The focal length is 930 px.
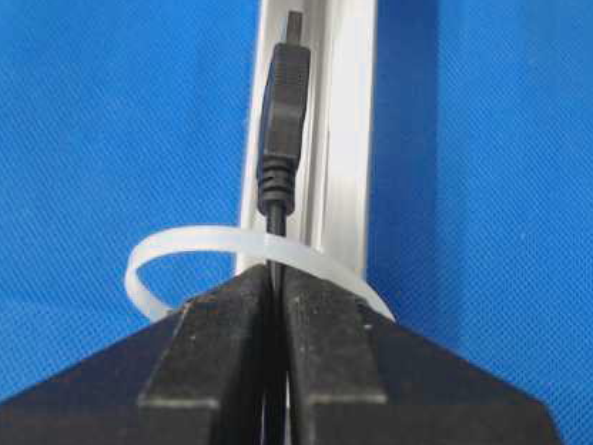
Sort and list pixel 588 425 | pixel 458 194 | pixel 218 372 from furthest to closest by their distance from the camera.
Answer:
pixel 458 194 > pixel 588 425 > pixel 218 372

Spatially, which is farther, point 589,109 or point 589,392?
point 589,109

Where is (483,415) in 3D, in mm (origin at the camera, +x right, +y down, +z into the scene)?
(18, 19, 90)

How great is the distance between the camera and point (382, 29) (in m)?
0.271

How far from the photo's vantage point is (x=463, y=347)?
23.1cm

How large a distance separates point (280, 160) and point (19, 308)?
4.11 inches

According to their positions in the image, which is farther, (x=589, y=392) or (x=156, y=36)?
(x=156, y=36)

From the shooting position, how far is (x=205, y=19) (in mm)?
267

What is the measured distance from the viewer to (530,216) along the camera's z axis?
0.250 meters

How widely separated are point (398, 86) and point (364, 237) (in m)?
0.068

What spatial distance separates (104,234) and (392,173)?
0.256 ft

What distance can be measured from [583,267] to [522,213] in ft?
0.070

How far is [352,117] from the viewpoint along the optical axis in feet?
0.743

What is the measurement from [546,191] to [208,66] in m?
0.099

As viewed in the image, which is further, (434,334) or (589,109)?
(589,109)

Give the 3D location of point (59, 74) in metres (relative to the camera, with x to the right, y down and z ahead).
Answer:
(-0.065, -0.040, 0.255)

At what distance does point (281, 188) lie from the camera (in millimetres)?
149

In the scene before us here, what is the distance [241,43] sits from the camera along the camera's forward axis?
26.4cm

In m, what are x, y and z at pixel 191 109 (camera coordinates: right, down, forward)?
(-0.029, -0.031, 0.254)

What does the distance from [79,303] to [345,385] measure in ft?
0.466

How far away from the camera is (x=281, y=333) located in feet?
0.449

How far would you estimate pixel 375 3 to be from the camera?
243 mm

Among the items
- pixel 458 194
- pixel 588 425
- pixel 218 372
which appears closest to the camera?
pixel 218 372
